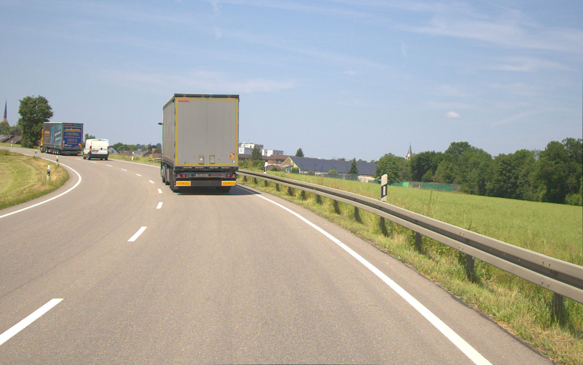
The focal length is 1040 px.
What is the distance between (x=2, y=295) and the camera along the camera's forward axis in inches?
459

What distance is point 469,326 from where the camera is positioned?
31.5 feet

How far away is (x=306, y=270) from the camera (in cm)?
1448

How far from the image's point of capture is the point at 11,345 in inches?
338

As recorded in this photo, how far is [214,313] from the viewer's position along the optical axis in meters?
10.4

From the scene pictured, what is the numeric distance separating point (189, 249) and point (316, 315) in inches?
301

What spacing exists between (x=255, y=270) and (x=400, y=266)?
2126 millimetres

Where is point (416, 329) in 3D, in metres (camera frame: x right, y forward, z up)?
(1.16, 9.48, -1.36)

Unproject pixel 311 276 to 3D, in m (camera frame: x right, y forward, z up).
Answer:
(0.30, 13.78, -1.28)

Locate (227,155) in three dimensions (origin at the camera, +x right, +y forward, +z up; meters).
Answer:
(-2.39, 40.32, 0.91)

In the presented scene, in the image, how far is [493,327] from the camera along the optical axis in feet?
31.6

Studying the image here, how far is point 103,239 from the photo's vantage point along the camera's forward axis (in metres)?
19.6

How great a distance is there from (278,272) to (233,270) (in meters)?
0.65

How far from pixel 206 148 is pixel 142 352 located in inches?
1263

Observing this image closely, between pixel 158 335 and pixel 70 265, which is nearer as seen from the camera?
pixel 158 335

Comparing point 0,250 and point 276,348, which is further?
point 0,250

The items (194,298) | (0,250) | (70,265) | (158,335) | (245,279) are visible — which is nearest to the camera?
(158,335)

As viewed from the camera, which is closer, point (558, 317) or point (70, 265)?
point (558, 317)

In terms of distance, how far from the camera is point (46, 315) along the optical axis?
1022cm

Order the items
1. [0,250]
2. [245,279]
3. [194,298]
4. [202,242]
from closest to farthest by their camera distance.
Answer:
[194,298]
[245,279]
[0,250]
[202,242]

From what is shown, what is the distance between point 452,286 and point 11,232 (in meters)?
11.2

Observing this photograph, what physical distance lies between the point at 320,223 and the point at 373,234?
3465 millimetres

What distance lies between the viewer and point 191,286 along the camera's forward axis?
496 inches
